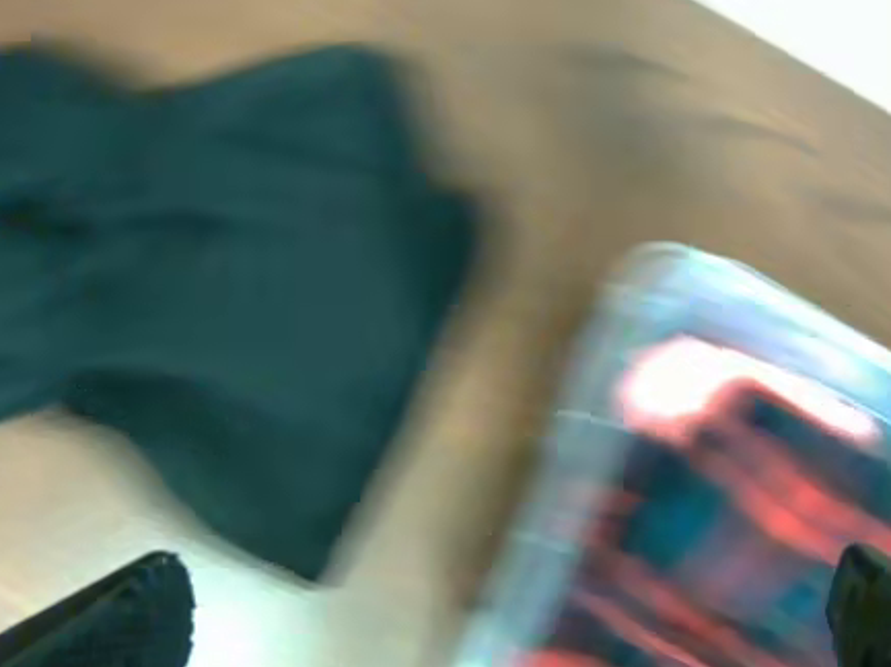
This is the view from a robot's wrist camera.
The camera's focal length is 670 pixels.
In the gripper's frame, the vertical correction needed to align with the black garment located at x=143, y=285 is 39 mm down.
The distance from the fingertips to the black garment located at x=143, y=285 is 277 mm.
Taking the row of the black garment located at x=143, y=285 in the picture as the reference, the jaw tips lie below it.
